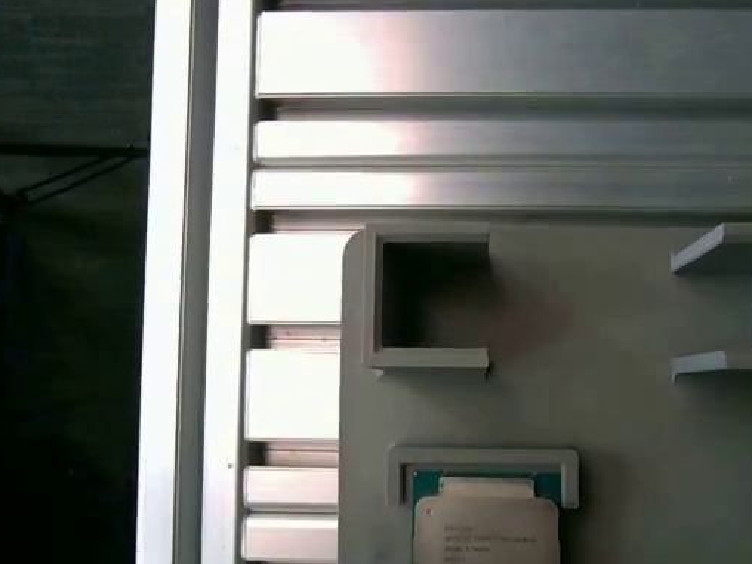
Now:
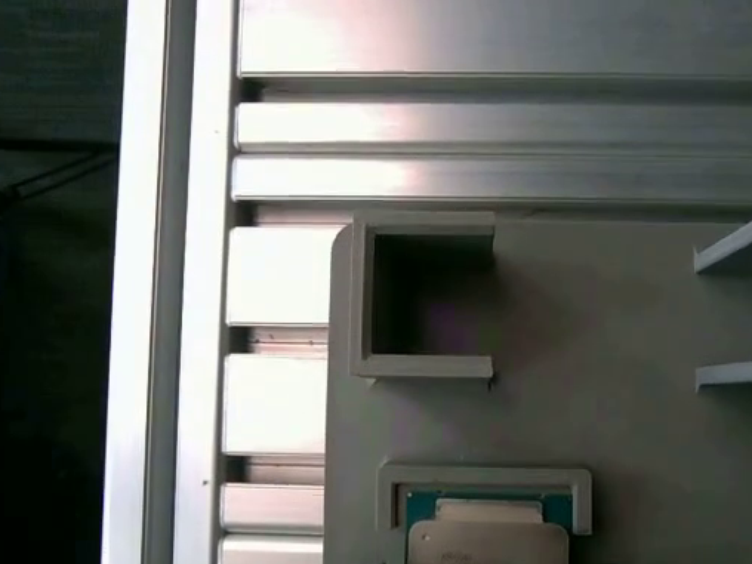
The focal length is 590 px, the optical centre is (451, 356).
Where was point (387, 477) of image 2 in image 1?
[395, 458]
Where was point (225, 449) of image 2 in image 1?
[248, 435]
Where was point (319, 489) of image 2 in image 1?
[333, 471]
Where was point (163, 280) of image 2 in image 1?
[190, 283]
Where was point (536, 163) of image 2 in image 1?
[528, 175]
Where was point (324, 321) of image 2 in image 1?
[336, 319]
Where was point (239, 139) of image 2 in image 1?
[258, 155]
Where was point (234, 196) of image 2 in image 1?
[254, 206]
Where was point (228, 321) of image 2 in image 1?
[249, 320]
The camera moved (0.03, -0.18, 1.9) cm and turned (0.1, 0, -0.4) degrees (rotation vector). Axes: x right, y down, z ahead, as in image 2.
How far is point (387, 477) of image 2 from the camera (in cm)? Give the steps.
In image 1: (395, 458)
Lens distortion: small
With the camera's turn undone = (395, 458) rotated by (-0.1, 0, 0.4) degrees = (394, 459)
Disparity in y = 459 - 477 = -18 px
Pixels from centre = 459 - 356 = 103 px
Depth = (focal length * move down - pixels from centre * move ahead) / disparity = (590 * (-0.18) - 103 * 1.9) / (-18) = (-106.2 - 195.7) / (-18) = -301.9 / (-18) = 16.8 cm
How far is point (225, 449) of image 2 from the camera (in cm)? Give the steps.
In image 1: (248, 435)
Lens distortion: small
With the camera's turn undone = (248, 435) rotated by (-0.1, 0, 0.4) degrees = (247, 435)
Disparity in x = 247 - 225 = 22 px
Pixels from centre = 247 - 451 = -204 px
Depth = (focal length * move right - pixels from centre * move ahead) / disparity = (590 * 0.03 - (-204) * 1.9) / 22 = (17.7 - (-387.6)) / 22 = 405.3 / 22 = 18.4 cm
